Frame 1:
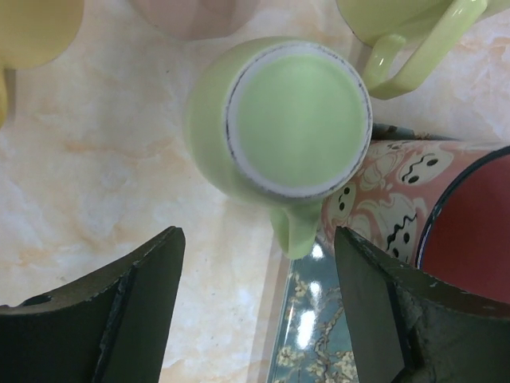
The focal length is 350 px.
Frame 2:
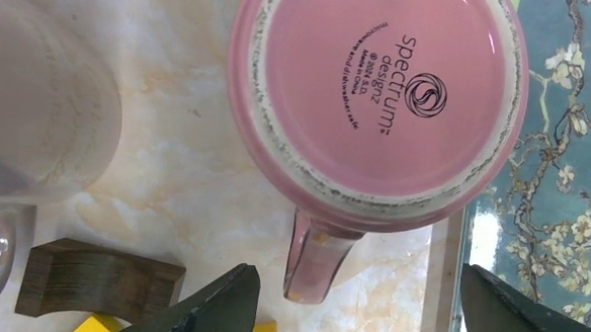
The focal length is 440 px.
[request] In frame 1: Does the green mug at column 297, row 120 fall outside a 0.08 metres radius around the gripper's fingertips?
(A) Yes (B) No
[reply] B
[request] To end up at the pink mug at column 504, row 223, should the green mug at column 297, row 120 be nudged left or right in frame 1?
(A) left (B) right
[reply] B
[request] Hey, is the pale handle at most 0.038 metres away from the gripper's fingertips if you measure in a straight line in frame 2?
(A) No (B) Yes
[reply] B
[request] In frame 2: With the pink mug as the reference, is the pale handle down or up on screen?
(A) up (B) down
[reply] B
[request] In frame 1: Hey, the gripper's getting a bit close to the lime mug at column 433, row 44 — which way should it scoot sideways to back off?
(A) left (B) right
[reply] A
